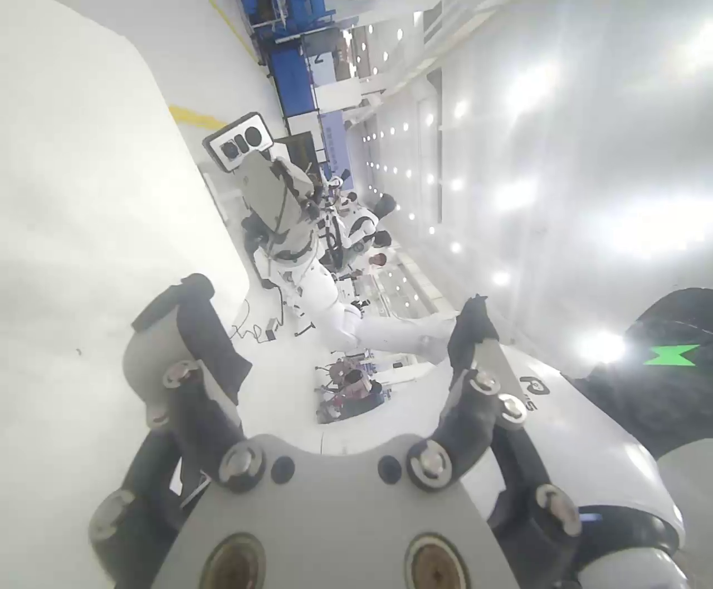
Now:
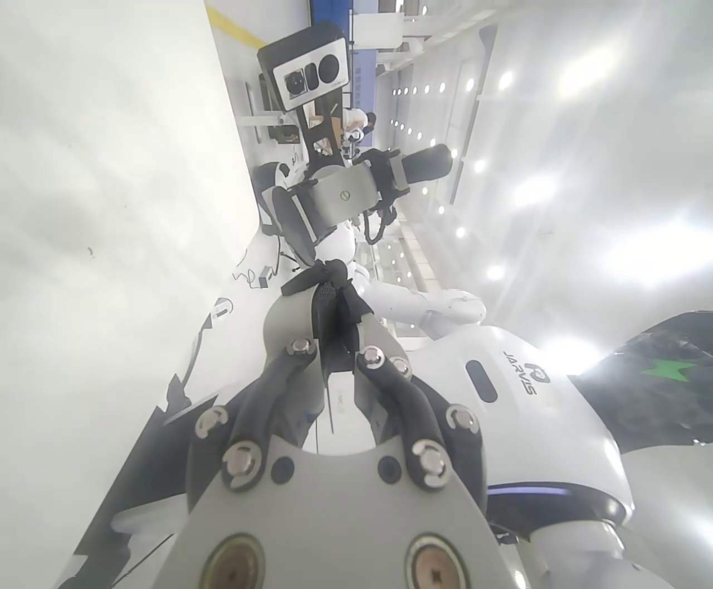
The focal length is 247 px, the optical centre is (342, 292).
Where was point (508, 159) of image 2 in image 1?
[482, 173]
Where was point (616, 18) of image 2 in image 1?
[543, 41]
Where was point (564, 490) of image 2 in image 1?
[594, 515]
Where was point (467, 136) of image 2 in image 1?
[438, 162]
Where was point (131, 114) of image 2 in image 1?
[112, 220]
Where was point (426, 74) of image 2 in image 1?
[389, 119]
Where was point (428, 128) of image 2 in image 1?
[401, 162]
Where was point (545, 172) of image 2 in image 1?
[521, 177]
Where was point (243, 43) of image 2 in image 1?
hidden
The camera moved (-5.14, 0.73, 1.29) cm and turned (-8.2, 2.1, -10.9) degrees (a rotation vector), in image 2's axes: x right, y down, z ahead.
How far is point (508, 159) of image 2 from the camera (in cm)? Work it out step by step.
In image 1: (482, 173)
Lens distortion: small
With the camera's turn undone = (482, 173) rotated by (8.2, -2.1, 10.9) degrees = (504, 160)
Shift in x = 504 - 508 = -4 px, too small to triangulate
Estimated depth: about 457.4 cm
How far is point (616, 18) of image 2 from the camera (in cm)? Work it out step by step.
In image 1: (543, 41)
Lens distortion: small
With the camera's turn undone = (543, 41) rotated by (8.2, -2.1, 10.9) degrees = (611, 19)
Shift in x = 611 - 616 = -5 px, too small to triangulate
Estimated depth: about 305.1 cm
